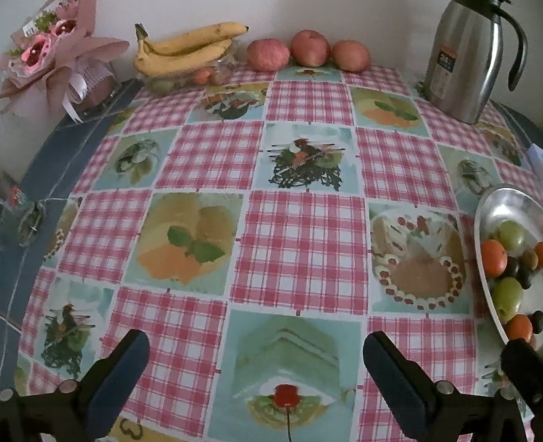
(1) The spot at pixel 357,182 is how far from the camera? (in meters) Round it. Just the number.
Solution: 0.28
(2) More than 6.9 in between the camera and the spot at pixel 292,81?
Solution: Yes
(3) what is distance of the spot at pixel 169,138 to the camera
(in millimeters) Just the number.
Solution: 352
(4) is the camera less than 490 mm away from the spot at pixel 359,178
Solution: Yes
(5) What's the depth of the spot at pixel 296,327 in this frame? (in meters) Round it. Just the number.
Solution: 0.20
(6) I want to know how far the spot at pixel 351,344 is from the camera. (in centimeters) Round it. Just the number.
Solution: 19
